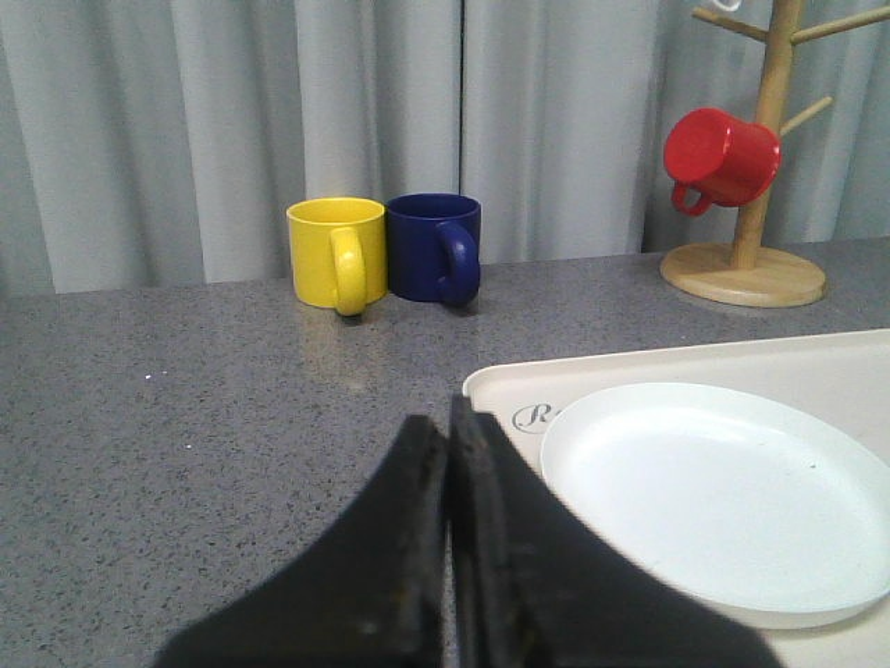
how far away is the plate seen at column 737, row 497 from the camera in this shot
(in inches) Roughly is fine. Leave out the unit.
15
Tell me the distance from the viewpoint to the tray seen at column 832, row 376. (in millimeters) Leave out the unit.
494
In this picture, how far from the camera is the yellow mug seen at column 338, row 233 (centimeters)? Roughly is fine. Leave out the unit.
58
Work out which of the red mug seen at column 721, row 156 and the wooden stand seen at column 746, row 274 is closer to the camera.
red mug
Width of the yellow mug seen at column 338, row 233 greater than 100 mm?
no
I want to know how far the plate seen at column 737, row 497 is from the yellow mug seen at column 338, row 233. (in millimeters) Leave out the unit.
363
